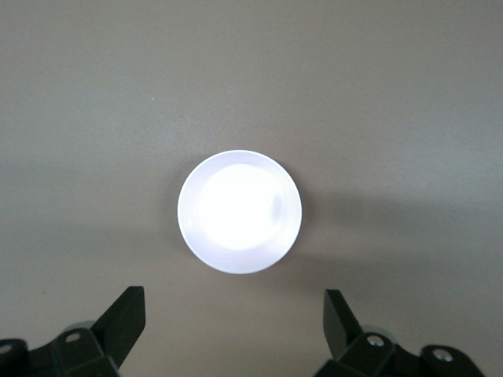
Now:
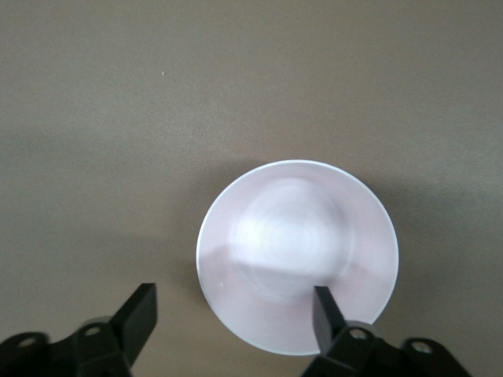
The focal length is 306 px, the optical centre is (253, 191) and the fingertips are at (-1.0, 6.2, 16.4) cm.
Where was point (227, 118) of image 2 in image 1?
[197, 126]
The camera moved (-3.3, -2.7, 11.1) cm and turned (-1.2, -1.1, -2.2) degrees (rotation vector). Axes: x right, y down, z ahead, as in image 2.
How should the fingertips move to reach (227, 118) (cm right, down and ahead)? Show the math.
In image 1: (197, 126)
Lens distortion: small
With the camera's turn undone = (197, 126) rotated by (1.2, 1.1, 2.2) degrees = (205, 117)
Shift in x = 205 - 227 = -22 px
Pixels from centre = 205 - 253 = -48 px
Depth = (focal length * move right - pixels from centre * move ahead) / shift = (306 * (-3.3) - (-48) * 11.1) / (-22) = (-1009.8 - (-532.8)) / (-22) = -477 / (-22) = 21.7 cm
Right of the camera = (x - centre x) * depth / focal length = (227 - 253) * 21.7 / 306 = -1.8 cm
Down from the camera = (y - centre y) * depth / focal length = (118 - 191) * 21.7 / 306 = -5.2 cm
Offset = (right, down, depth) - fingertips = (-1.8, -5.2, 21.7) - (-1.0, 6.2, 16.4) = (-0.8, -11.4, 5.3) cm
Would the fingertips close on that exact spot? no
